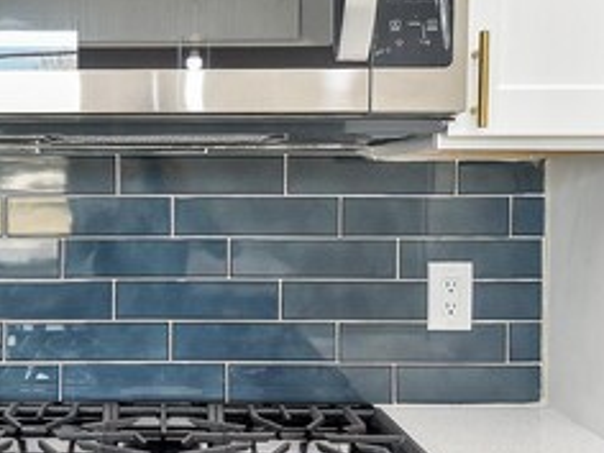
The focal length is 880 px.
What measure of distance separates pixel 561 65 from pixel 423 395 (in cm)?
61

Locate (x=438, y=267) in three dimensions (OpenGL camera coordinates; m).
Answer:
(0.22, -0.07, -1.56)

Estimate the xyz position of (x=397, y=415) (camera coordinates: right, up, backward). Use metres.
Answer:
(0.15, -0.31, -1.52)

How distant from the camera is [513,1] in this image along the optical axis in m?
1.24

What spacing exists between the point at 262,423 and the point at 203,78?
578 millimetres

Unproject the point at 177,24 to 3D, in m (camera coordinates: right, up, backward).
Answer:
(-0.15, 0.25, -1.07)

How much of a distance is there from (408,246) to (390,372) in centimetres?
22

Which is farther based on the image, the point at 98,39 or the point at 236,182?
the point at 236,182

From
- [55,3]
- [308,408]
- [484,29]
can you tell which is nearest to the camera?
[55,3]

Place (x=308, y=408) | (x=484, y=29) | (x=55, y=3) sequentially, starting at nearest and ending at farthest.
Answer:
1. (x=55, y=3)
2. (x=484, y=29)
3. (x=308, y=408)

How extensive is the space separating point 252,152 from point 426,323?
1.38ft

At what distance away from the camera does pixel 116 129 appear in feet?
3.81

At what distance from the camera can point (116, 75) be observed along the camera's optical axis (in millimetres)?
1061

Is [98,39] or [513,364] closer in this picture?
[98,39]

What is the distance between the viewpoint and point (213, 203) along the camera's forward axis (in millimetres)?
1494

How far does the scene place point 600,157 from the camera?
1.44m

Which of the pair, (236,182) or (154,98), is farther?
(236,182)

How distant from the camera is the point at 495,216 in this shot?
5.16ft

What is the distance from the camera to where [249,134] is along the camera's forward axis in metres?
1.24

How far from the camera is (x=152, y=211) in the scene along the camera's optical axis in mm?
1480

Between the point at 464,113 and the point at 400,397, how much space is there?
1.88 feet

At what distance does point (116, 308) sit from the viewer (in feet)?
4.85

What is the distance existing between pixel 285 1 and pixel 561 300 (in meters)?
0.76
